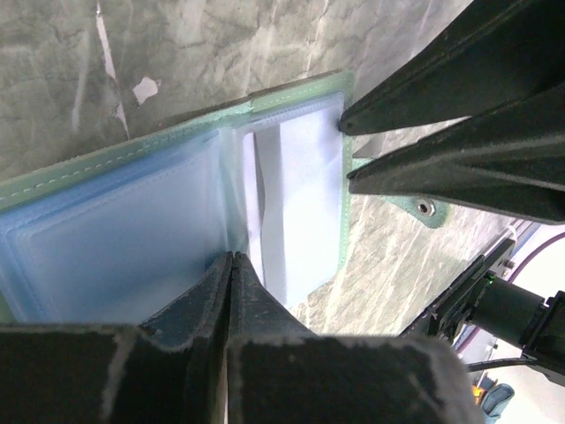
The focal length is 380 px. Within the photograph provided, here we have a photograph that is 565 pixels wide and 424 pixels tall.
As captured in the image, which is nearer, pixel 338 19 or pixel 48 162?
pixel 48 162

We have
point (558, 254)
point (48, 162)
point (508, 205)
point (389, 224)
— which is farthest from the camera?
point (558, 254)

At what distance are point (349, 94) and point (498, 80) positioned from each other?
2.22 inches

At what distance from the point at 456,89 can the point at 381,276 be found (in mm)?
156

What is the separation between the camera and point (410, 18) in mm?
186

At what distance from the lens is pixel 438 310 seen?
404 mm

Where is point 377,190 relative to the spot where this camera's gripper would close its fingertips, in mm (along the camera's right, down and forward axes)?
(55, -27, 0)

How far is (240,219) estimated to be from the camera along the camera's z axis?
0.146m

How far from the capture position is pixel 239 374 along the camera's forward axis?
3.2cm

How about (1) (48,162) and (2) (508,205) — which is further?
(2) (508,205)

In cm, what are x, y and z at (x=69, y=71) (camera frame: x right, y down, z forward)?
(-5.3, -3.5, 9.0)

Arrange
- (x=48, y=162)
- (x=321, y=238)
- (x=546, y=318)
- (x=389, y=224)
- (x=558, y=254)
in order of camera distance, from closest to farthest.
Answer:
1. (x=48, y=162)
2. (x=321, y=238)
3. (x=389, y=224)
4. (x=546, y=318)
5. (x=558, y=254)

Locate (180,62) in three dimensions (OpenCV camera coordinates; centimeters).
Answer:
(-3.0, -4.4, 11.0)

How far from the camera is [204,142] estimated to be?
124 millimetres

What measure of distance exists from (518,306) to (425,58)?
1.262ft

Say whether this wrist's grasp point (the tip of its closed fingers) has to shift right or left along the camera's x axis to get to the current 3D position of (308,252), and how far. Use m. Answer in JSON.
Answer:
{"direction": "right", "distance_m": 0.032}

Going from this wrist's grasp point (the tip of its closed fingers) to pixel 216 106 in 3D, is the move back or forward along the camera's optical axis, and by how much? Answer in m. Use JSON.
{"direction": "back", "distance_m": 0.023}

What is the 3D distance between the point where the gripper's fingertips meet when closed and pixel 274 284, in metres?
0.035

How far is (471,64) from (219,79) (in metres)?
0.086

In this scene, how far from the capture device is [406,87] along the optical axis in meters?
0.142

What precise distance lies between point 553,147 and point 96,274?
143 mm

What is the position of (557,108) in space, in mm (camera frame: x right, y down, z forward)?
(71, -27, 105)

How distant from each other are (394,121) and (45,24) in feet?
0.416

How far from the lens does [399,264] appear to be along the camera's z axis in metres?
0.290

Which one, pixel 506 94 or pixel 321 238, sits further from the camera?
pixel 321 238

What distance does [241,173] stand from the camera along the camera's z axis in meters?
0.139

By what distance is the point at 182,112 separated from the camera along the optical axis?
11.6 centimetres
